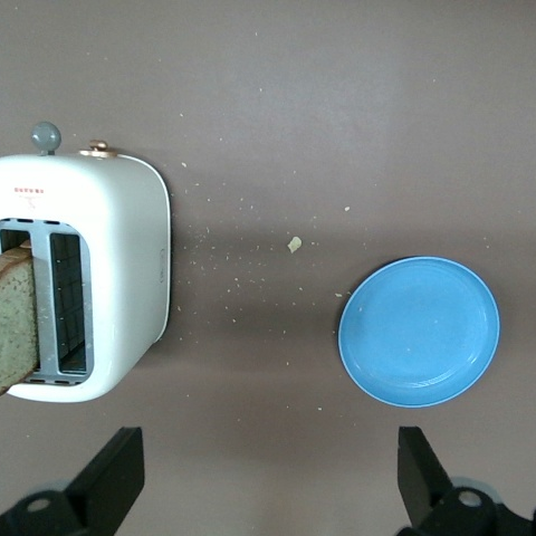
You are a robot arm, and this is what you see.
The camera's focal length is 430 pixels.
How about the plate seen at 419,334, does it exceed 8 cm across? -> yes
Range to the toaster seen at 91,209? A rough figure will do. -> 35 cm or so.
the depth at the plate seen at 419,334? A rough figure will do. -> 55 cm from the camera.
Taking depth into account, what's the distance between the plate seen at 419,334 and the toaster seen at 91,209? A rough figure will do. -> 40 cm
